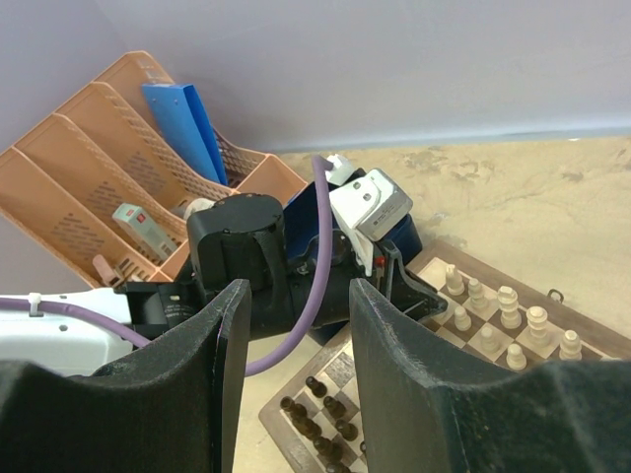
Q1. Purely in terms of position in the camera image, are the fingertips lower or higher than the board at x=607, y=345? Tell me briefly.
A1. The fingertips are higher in the camera image.

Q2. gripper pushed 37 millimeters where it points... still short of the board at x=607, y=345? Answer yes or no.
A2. Yes.

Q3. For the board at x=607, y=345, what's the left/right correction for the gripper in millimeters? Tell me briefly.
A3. Estimate: 258 millimeters right.

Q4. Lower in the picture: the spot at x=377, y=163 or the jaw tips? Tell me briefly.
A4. In the picture, the jaw tips appear lower than the spot at x=377, y=163.

